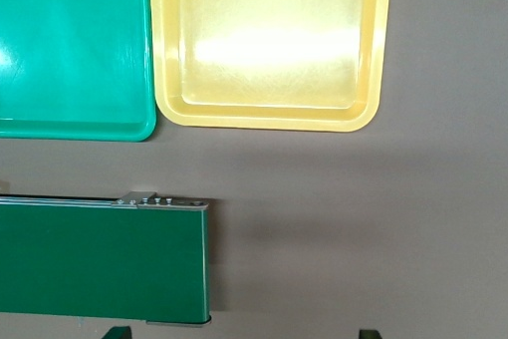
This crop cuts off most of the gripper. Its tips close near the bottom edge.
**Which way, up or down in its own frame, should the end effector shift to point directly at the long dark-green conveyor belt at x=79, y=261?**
Down.

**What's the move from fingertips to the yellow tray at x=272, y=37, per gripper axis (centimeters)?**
Right by 1.1 cm, then up by 21.5 cm, then forward by 32.1 cm.

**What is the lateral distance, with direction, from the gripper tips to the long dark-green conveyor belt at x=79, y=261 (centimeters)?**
Left by 22.9 cm.

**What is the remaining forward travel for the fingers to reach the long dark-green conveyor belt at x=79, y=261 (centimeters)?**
31.0 cm.

